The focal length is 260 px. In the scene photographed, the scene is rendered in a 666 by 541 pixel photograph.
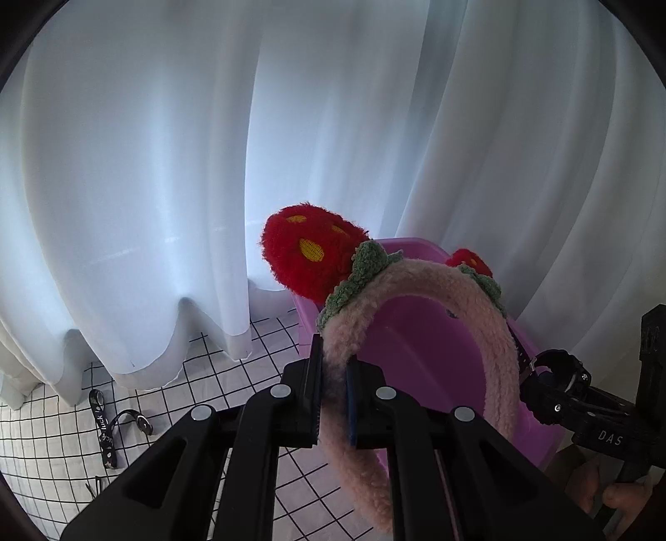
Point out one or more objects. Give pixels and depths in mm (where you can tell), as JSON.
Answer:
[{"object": "purple plastic bin", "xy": [421, 332], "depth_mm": 426}, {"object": "black lanyard strap", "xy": [104, 428]}, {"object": "checked white cloth", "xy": [195, 374], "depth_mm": 329}, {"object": "fluffy pink headband", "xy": [494, 345], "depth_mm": 146}, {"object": "watch", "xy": [571, 362]}]

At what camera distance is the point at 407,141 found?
1.068ft

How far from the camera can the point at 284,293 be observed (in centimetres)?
41.5

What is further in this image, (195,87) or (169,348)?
(169,348)

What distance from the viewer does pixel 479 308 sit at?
0.498ft

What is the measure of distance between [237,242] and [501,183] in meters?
0.400

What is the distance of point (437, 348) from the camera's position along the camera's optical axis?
0.395m

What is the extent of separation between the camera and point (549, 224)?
0.253 meters

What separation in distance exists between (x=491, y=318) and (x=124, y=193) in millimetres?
318

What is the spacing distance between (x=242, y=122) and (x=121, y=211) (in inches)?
5.39

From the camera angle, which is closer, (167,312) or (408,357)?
(167,312)

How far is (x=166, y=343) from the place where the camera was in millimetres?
281

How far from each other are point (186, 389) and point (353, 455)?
1.066 ft

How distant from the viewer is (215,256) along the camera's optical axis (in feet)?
0.803

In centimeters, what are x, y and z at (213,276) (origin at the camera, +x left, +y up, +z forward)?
(13.5, 0.2, 26.5)

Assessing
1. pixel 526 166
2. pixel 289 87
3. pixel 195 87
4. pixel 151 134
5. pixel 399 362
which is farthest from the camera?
pixel 399 362

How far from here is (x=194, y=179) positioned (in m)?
0.203

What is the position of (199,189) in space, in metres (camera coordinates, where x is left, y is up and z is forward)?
(0.125, 0.083, 0.205)
